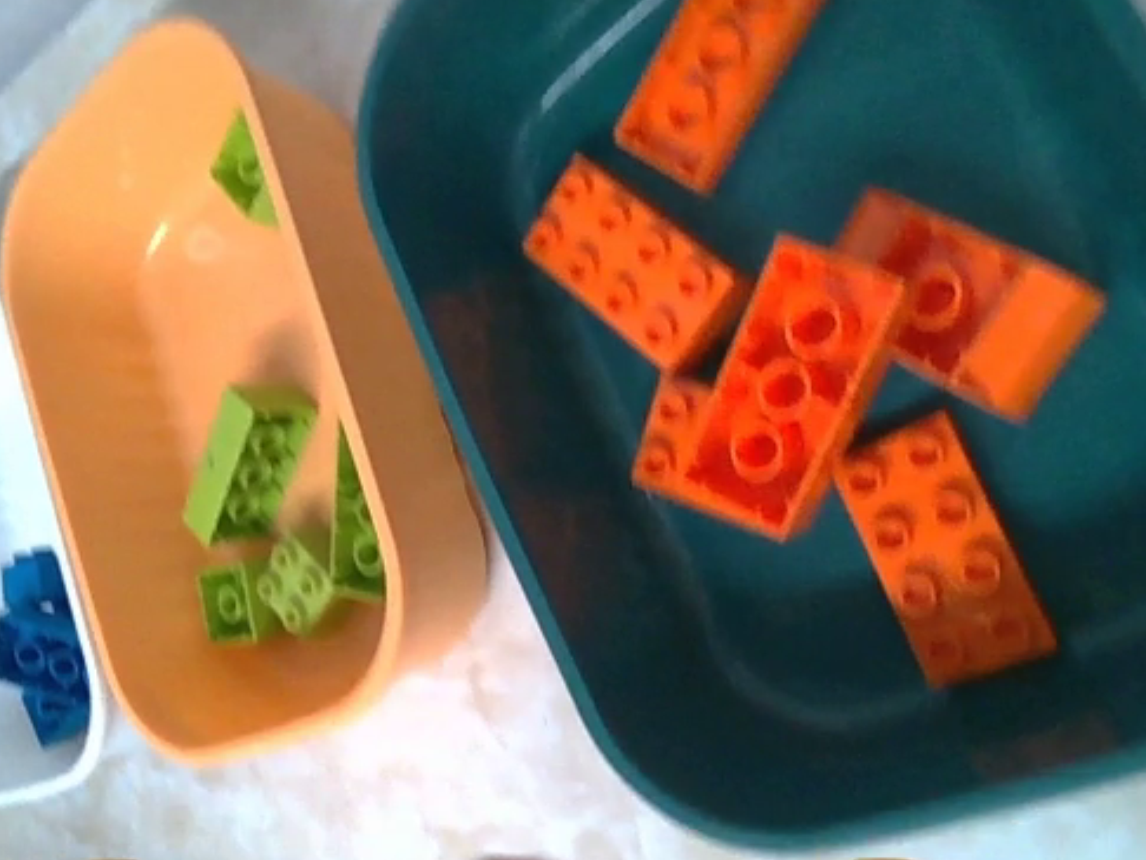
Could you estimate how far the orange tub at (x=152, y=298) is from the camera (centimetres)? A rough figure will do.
It's roughly 41 cm from the lens.
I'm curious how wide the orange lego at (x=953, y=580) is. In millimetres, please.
30 mm or so.
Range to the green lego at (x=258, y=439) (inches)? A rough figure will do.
Maybe 14 in.
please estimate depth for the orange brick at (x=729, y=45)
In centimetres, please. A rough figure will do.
I'd say 25 cm.
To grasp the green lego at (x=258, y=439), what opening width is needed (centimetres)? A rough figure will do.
Looks like 4 cm.
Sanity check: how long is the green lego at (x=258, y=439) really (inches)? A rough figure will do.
Around 3 in, longest side.
